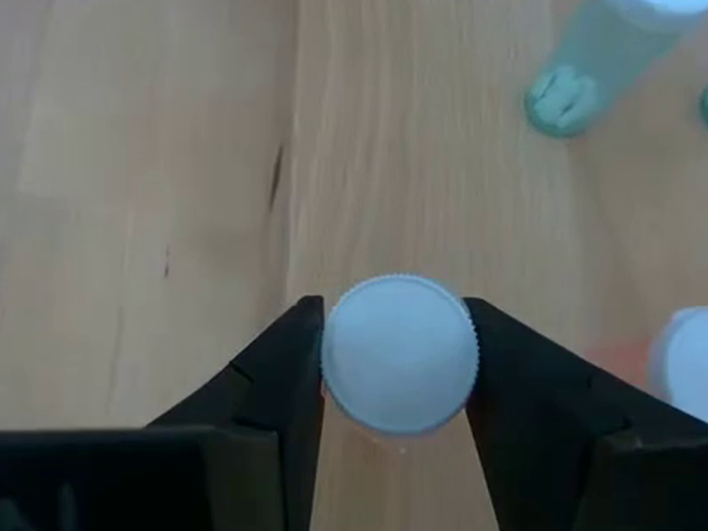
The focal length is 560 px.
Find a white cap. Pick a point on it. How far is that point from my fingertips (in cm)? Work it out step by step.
Where the fingertips would meet: at (395, 332), depth ~ 11.0 cm
White cap: at (401, 349), depth ~ 9.3 cm
Forward = object depth - fingertip depth = 9.3 - 11.0 = -1.7 cm
Right of the fingertips ~ 0.0 cm
Down from the fingertips ~ 0.0 cm
Total distance = sqrt(forward**2 + right**2 + down**2) = sqrt((-1.7)**2 + 0.0**2 + 0.0**2) = 1.7 cm
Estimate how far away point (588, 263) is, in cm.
16.6
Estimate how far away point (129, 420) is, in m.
0.186
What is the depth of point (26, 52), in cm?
22.5
